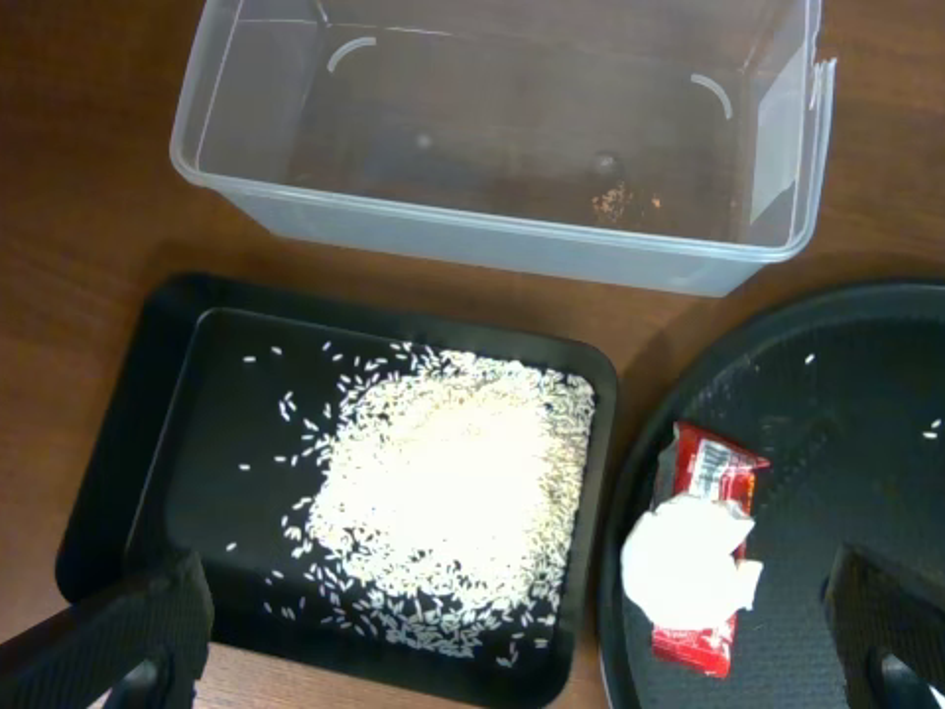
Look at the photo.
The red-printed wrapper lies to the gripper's right.
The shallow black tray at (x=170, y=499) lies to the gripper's left.
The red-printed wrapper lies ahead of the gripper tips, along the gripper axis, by 19.8 centimeters.
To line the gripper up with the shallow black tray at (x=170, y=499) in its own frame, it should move 20.7 centimeters left and 16.7 centimeters down.
